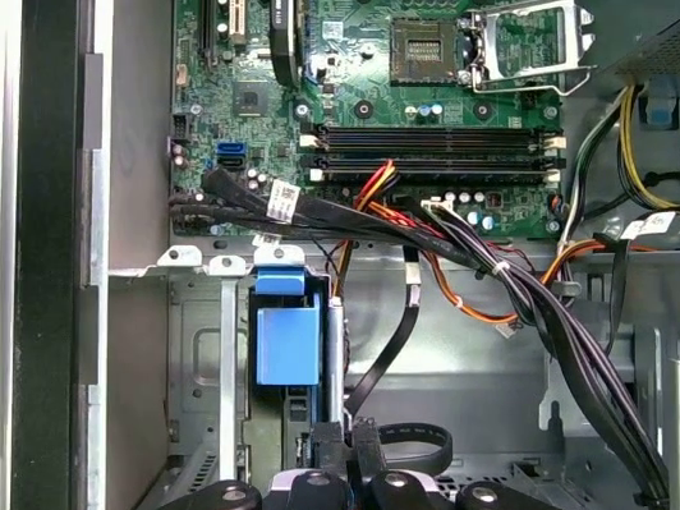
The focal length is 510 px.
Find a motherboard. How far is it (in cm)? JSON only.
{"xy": [326, 47], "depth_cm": 31.9}
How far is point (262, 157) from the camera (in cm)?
31.6
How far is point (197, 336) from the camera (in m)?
0.33
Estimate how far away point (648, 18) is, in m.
0.25
